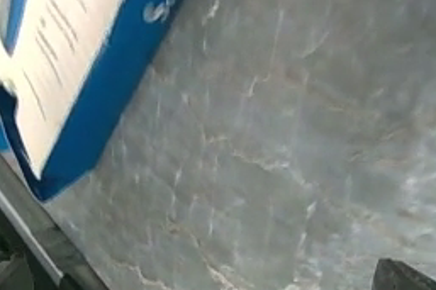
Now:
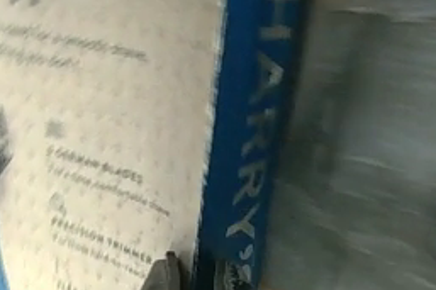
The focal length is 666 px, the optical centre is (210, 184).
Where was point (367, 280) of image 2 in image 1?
out of view
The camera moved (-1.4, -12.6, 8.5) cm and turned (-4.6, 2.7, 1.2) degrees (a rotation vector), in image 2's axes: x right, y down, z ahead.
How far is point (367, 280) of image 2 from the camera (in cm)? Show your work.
In image 1: out of view, so can't triangulate
Estimated depth ≈ 15.0 cm
